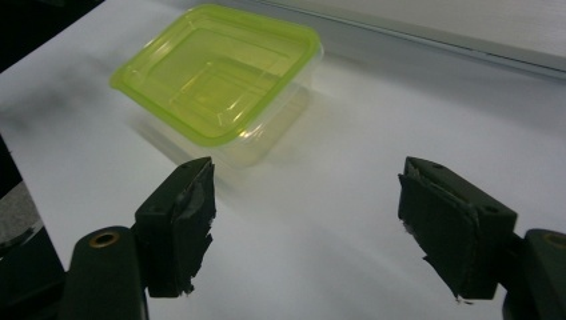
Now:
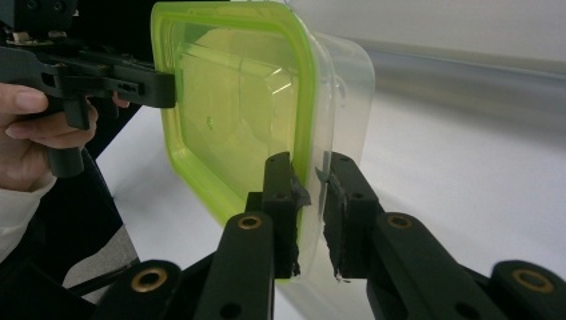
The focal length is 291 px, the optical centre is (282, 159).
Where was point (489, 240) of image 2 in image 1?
[357, 150]
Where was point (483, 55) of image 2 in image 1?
[375, 19]
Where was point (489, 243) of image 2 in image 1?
[357, 152]
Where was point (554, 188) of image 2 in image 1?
[405, 114]
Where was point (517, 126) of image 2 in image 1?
[390, 72]
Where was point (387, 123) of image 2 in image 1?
hidden
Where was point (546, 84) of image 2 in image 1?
[413, 46]
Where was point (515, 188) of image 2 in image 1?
[381, 115]
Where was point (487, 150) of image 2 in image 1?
[367, 88]
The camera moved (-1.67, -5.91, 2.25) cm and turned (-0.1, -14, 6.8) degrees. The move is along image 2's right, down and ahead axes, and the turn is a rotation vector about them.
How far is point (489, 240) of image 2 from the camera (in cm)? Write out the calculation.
Same point in image 1: (357, 150)
Lens distortion: small
Without the rotation = (357, 150) rotated by (0.1, 14, -6.8) degrees = (438, 134)
Parallax in y = 134 − 240 = -106 px
Pixels from centre = 134 − 159 = -25 px
Depth = (focal length × move down − pixels from centre × move ahead) / parallax = (291 × (-5.91) − (-25) × 2.25) / (-106) = (-1719.81 − (-56.25)) / (-106) = -1663.56 / (-106) = 15.7 cm
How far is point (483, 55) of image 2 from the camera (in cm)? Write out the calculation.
Same point in image 1: (375, 19)
Lens distortion: small
Without the rotation = (375, 19) rotated by (0.1, 14, -6.8) degrees = (441, -13)
Parallax in y = -13 − 55 = -68 px
Pixels from centre = -13 − 159 = -172 px
Depth = (focal length × move down − pixels from centre × move ahead) / parallax = (291 × (-5.91) − (-172) × 2.25) / (-68) = (-1719.81 − (-387)) / (-68) = -1332.81 / (-68) = 19.6 cm
